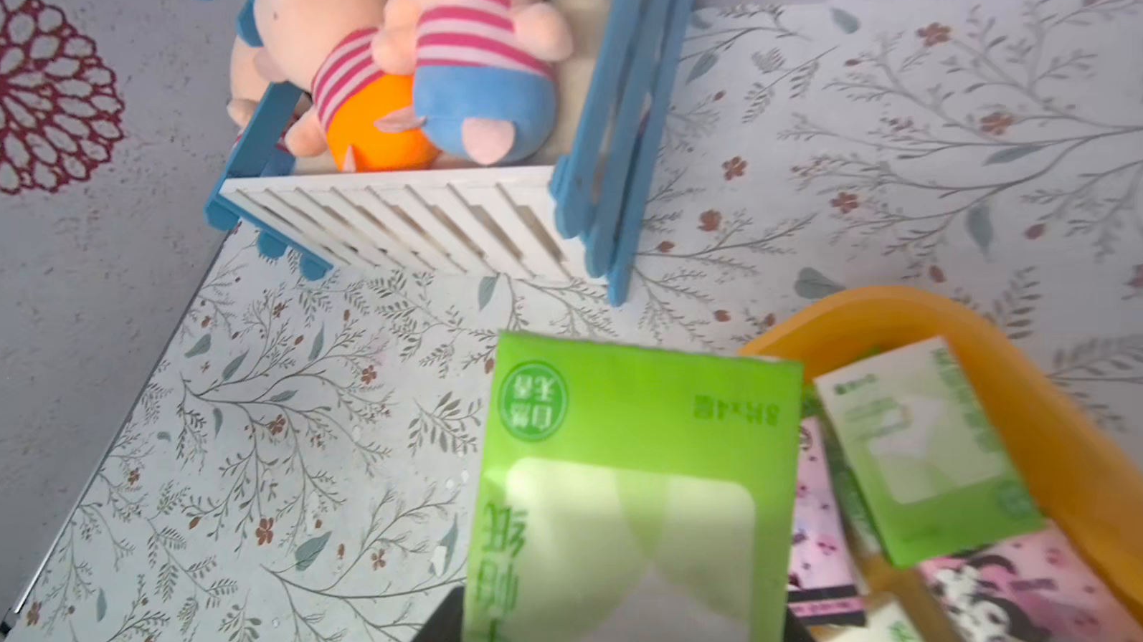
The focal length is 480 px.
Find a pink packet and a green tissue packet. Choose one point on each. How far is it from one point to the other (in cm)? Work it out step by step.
Pink packet: pixel (1020, 587), depth ≈ 18.5 cm
Green tissue packet: pixel (632, 524), depth ≈ 7.5 cm
Gap in the image plane ≈ 16.7 cm
Depth gap = 18.5 - 7.5 = 11.0 cm
Straight-line distance = √(gap in the image plane² + depth gap²) = √(16.7² + 11.0²) = 20.0 cm
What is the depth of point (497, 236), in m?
0.310
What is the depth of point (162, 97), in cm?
54.2
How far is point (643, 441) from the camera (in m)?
0.076
